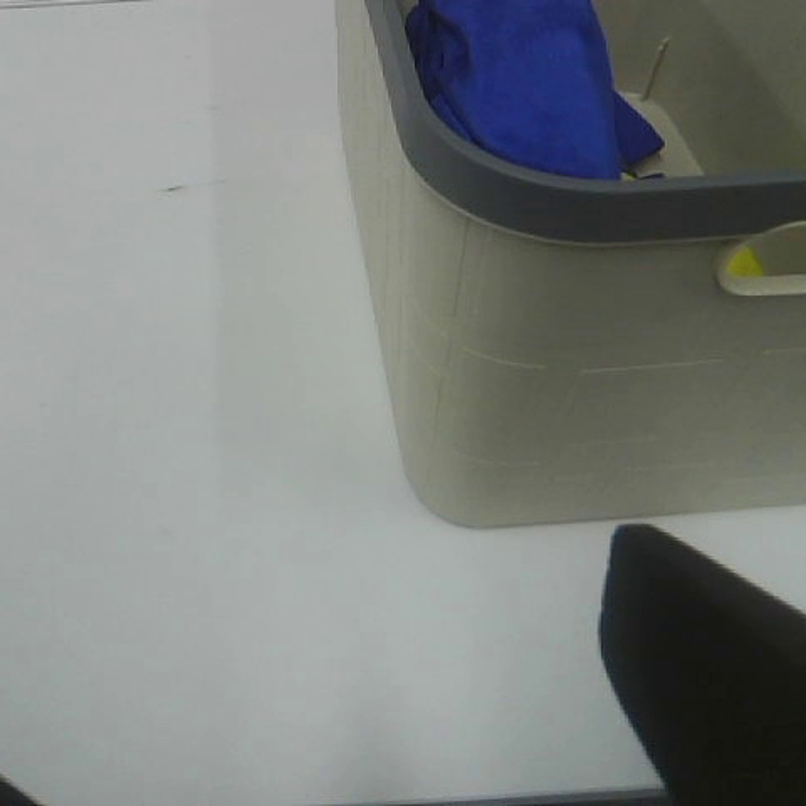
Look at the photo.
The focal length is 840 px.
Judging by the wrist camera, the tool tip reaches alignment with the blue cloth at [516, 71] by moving up.
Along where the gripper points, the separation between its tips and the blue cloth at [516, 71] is 34.7 centimeters.
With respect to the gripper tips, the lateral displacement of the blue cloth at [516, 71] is 12.6 centimeters right.
